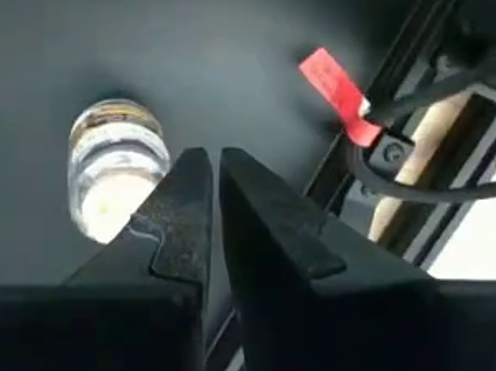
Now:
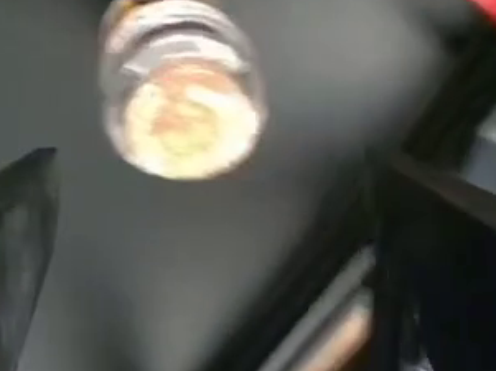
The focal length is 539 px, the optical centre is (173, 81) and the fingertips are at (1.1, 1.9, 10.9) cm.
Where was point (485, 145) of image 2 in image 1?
[350, 204]
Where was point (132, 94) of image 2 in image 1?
[86, 191]
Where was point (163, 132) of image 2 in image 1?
[105, 214]
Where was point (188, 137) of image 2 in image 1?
[123, 216]
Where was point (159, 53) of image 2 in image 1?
[102, 163]
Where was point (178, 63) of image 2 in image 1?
[115, 169]
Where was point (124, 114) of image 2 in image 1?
[82, 204]
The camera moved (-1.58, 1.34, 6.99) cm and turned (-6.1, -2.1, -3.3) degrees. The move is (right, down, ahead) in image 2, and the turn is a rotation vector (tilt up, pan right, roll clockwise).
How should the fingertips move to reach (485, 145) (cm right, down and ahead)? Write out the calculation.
Match in image 1: (350, 204)
Lens distortion: small
With the camera's turn undone = (350, 204) rotated by (6.1, 2.1, 3.3) degrees = (363, 156)
Disparity in x = 363 - 485 = -122 px
Pixels from centre = 363 - 173 = 190 px
Depth = (focal length · move right - pixels from centre · move ahead) / disparity = (539 · (-1.58) - 190 · 6.99) / (-122) = (-851.62 - 1328.1) / (-122) = -2179.72 / (-122) = 17.9 cm
Right of the camera ≈ 10.5 cm
Down from the camera ≈ 2.2 cm
From the fingertips = (right, down, depth) - fingertips = (10.5, 2.2, 17.9) - (1.1, 1.9, 10.9) = (9.4, 0.3, 7.0) cm
If I closed now, would that point be between the fingertips? no
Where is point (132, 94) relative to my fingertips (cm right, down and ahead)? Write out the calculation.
Match in image 1: (86, 191)
Lens distortion: small
With the camera's turn undone = (86, 191) rotated by (6.1, 2.1, 3.3) degrees = (103, 127)
Disparity in y = 127 - 94 = 33 px
Pixels from centre = 127 - 81 = 46 px
Depth = (focal length · move down - pixels from centre · move ahead) / disparity = (539 · 1.34 - 46 · 6.99) / 33 = (722.26 - 321.54) / 33 = 400.72 / 33 = 12.1 cm
Right of the camera = (x - centre x) · depth / focal length = (132 - 173) · 12.1 / 539 = -0.9 cm
Down from the camera = (y - centre y) · depth / focal length = (94 - 81) · 12.1 / 539 = 0.3 cm
From the fingertips = (right, down, depth) - fingertips = (-0.9, 0.3, 12.1) - (1.1, 1.9, 10.9) = (-2.0, -1.6, 1.2) cm
If I closed now, would that point be between the fingertips? no
